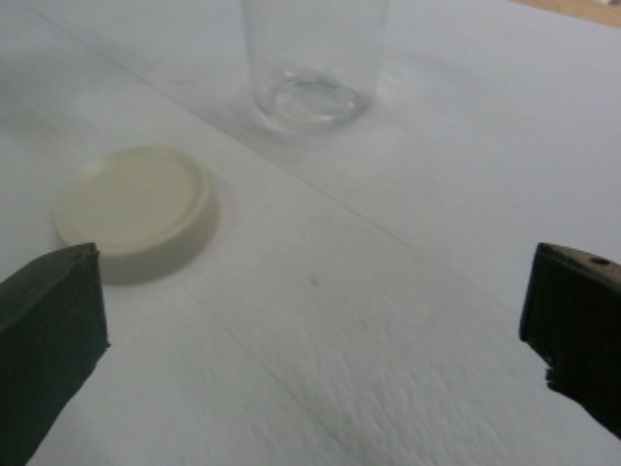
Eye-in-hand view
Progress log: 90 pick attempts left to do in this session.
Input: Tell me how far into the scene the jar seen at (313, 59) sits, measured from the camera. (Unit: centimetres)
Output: 27.1
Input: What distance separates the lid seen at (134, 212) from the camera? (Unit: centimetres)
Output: 20.9
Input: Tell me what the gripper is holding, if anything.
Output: The gripper isn't holding anything.
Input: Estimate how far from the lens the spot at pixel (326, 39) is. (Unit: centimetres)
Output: 26.3
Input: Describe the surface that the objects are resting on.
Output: A white, paper-like tabletop covering
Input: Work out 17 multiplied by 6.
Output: 17 multiplied by 6 is 102.
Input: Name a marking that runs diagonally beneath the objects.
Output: Thin, straight crease-like lines
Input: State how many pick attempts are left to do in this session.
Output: There are 90 pick attempts left to do.
